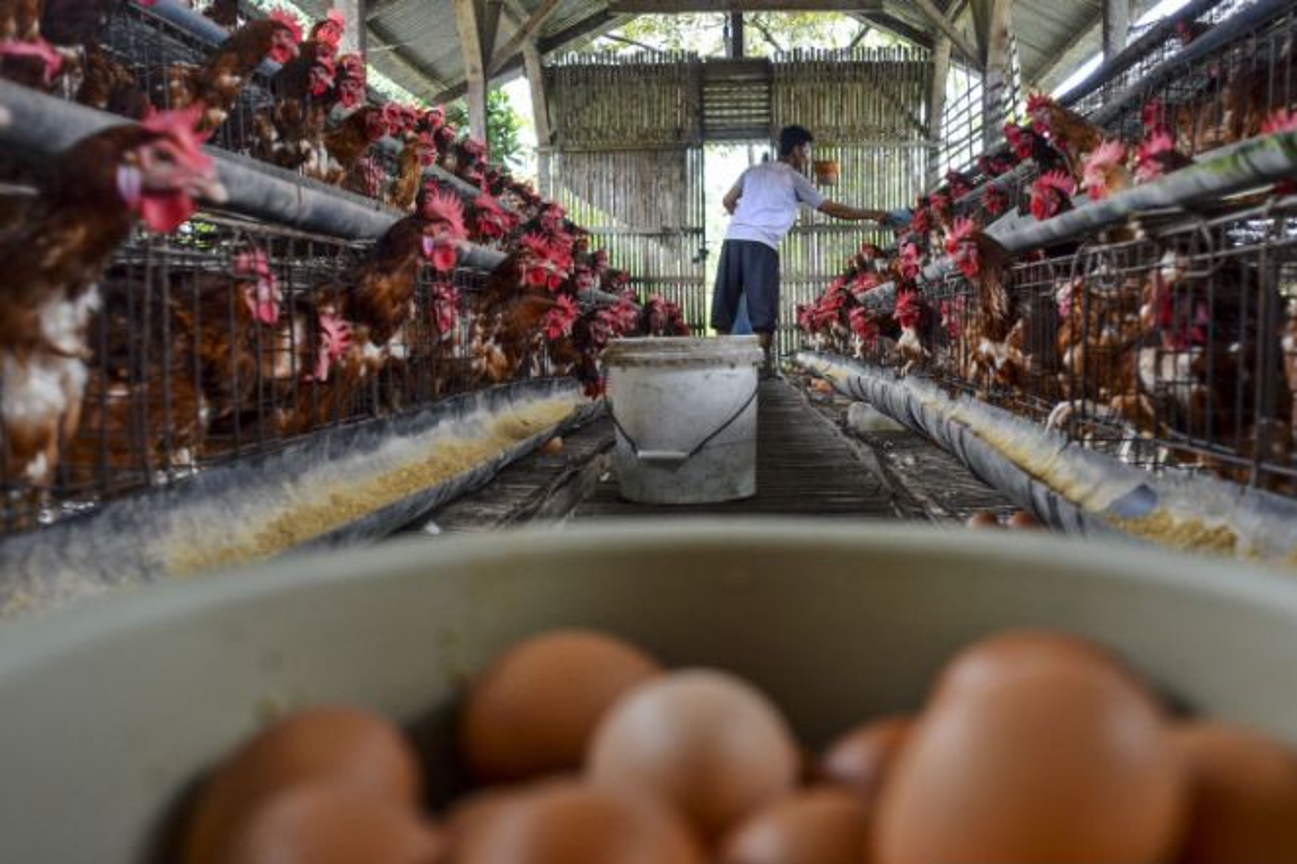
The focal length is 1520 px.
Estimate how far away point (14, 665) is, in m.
1.998
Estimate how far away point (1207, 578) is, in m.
2.045
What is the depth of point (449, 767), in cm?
210.4
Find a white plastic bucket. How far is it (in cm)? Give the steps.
Pixel: (684, 416)
Edge pixels: (682, 502), (686, 337)
Size in the image = √((686 - 682)² + (502 - 337)²) = 165 px
True size ≈ 35.0 cm
Depth = focal length · true size / size in the image = 1520 · 35.0 / 165 = 322.4 cm
